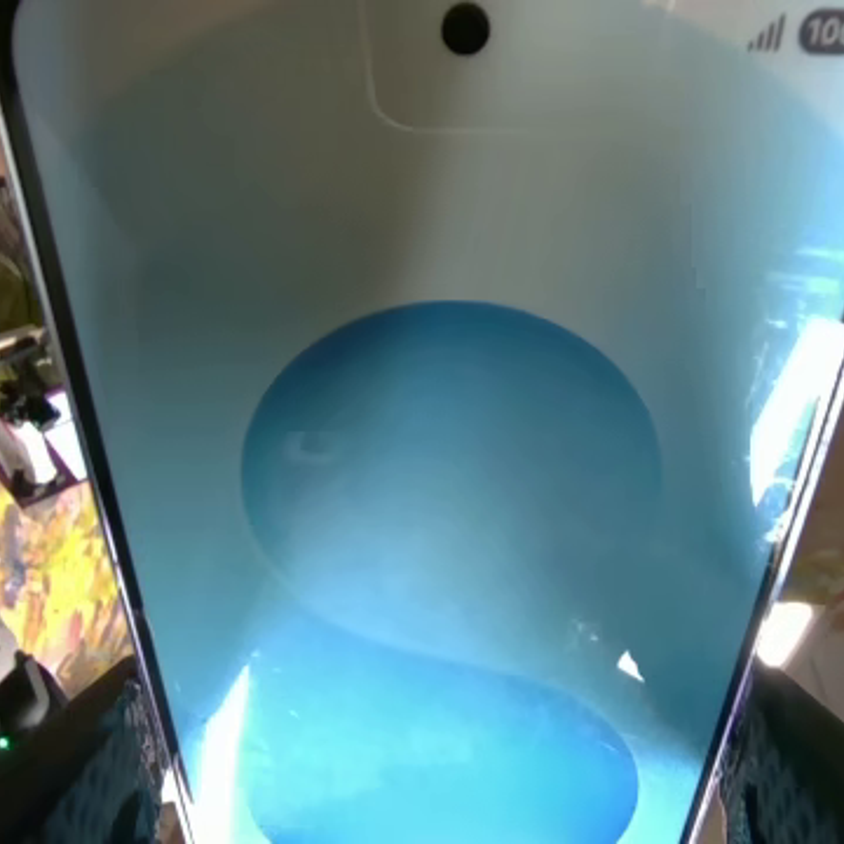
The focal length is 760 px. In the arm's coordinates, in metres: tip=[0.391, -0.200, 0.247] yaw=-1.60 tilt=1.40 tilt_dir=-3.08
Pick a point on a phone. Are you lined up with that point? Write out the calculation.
Phone: at (451, 470)
Where the gripper would land, going straight down: (444, 693)
Error right in the picture ≈ 0.016 m
Error up in the picture ≈ 0.014 m
Picture right, in the arm's axes = (cos(yaw), sin(yaw)) = (cos(-1.60), sin(-1.60)) = (-0.029, -1.000)
Picture up, in the arm's axes = (-sin(yaw), cos(yaw)) = (1.000, -0.029)
Move = error right * picture right + error up * picture up = 0.016 * (-0.029, -1.000) + 0.014 * (1.000, -0.029) = (0.014, -0.016) m
Goal = tip + move = (0.391, -0.200) + (0.014, -0.016) = (0.405, -0.216) m
Distance to move = sqrt(0.014^2 + (-0.016)^2) = 0.021 m
Lined up (within 0.02 m)? 0.021 >= 0.02, so no
